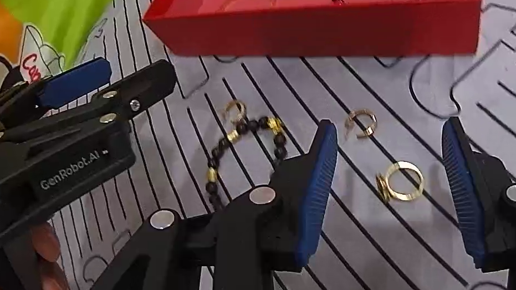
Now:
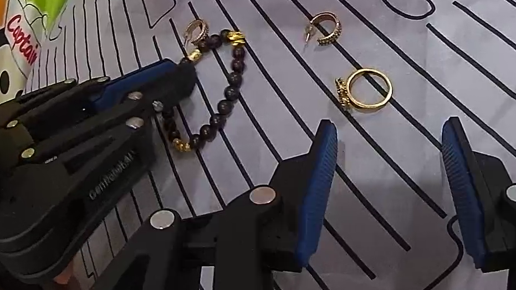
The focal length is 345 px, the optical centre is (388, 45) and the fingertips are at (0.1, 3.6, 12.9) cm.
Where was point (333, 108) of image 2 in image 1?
[373, 197]
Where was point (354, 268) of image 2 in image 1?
out of view
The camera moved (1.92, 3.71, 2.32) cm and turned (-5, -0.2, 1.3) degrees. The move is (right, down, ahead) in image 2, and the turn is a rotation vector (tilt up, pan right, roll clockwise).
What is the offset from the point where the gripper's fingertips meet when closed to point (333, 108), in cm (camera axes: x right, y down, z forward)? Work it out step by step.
Same point in image 1: (373, 197)
Lens distortion: too large to triangulate
Depth ≈ 15.3 cm
Right of the camera = (x − centre x) × depth ÷ focal length = (333 − 388) × 15.3 ÷ 345 = -2.4 cm
Down from the camera = (y − centre y) × depth ÷ focal length = (108 − 45) × 15.3 ÷ 345 = 2.8 cm
From the fingertips = (right, down, depth) − fingertips = (-2.4, 2.8, 15.3) − (0.1, 3.6, 12.9) = (-2.5, -0.8, 2.4) cm
Between the fingers? no
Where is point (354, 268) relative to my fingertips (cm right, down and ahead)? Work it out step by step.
Same point in image 1: out of view, so can't triangulate
Depth ≈ 11.4 cm
Right of the camera ≈ -1.3 cm
Down from the camera ≈ 8.7 cm
From the fingertips = (right, down, depth) − fingertips = (-1.3, 8.7, 11.4) − (0.1, 3.6, 12.9) = (-1.4, 5.1, -1.5) cm
Between the fingers? no
